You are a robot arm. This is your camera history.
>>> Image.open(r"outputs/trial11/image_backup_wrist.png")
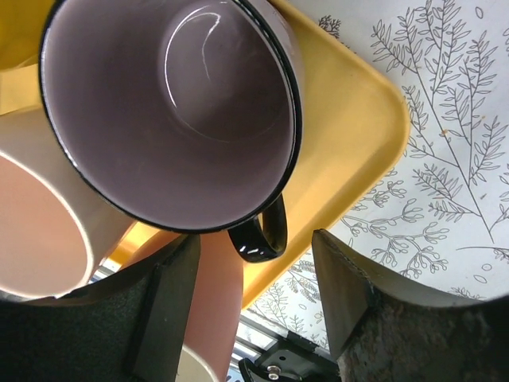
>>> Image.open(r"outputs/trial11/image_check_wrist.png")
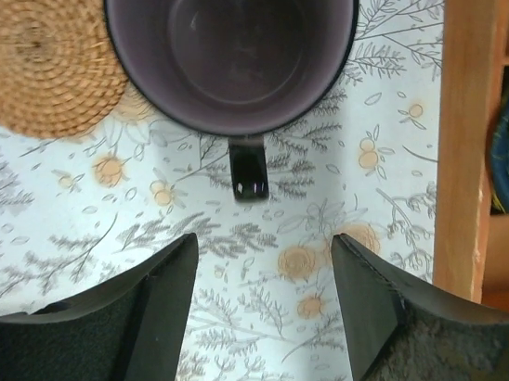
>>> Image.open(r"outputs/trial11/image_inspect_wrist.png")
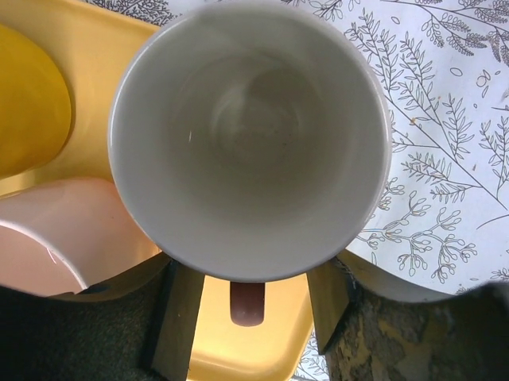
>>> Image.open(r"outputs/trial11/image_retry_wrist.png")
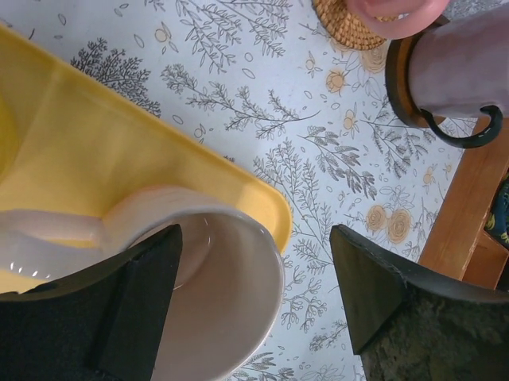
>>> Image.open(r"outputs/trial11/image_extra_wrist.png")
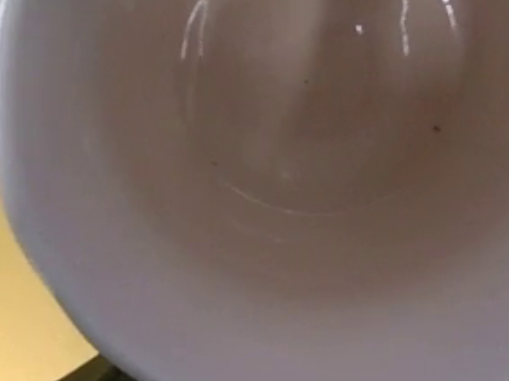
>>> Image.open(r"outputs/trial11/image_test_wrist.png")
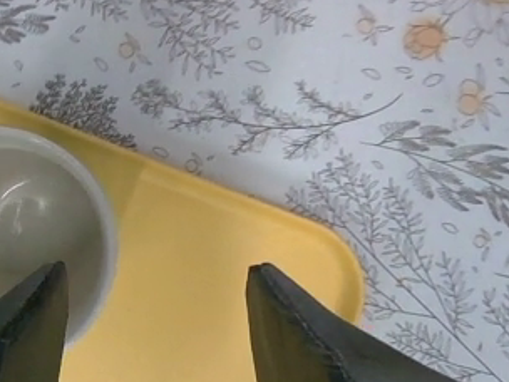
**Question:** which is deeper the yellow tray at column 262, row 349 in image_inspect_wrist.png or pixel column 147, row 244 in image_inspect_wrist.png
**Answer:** the yellow tray at column 262, row 349 in image_inspect_wrist.png

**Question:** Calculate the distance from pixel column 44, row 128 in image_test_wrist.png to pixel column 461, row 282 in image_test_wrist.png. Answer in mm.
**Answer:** 215 millimetres

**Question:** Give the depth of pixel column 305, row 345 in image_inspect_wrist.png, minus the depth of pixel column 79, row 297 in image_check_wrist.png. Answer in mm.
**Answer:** 132 millimetres

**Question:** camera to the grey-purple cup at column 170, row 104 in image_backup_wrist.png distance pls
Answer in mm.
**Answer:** 176 millimetres

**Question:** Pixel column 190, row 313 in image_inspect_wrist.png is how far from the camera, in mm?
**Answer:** 116 millimetres

